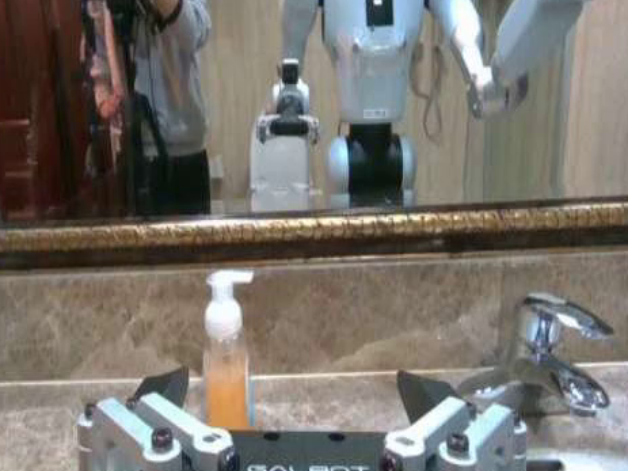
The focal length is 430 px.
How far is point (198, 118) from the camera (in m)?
1.28
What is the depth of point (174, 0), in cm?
114.5
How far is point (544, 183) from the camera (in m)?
1.89
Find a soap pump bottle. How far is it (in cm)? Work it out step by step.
Pixel: (225, 359)
Edge pixels: (205, 350), (246, 350)
Size in pixels = 246 − 205 = 41 px
Real size ≈ 3.8 cm
Distance from the camera = focal length × real size / size in pixels = 430 × 3.8 / 41 = 39.9 cm
